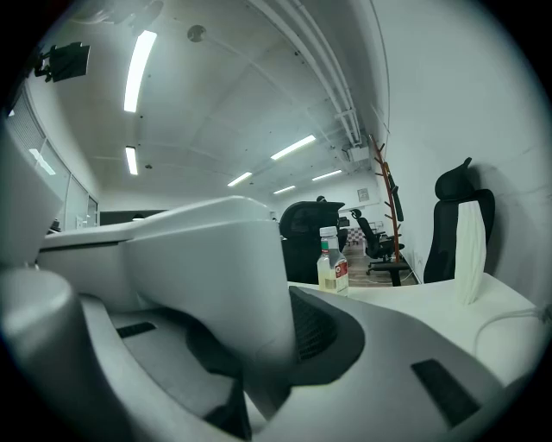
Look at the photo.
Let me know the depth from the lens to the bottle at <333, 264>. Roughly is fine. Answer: 11 in
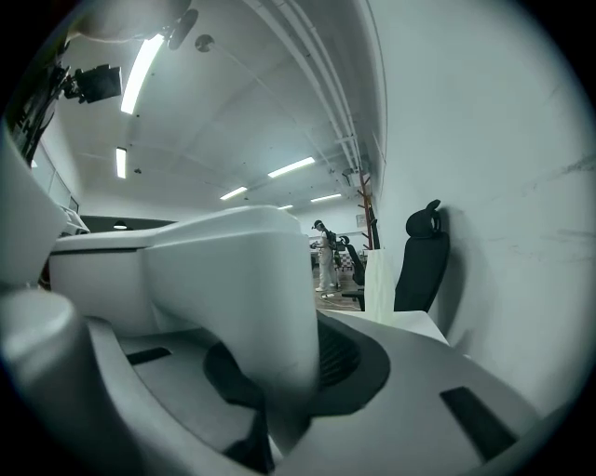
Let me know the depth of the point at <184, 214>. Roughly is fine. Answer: 160 in
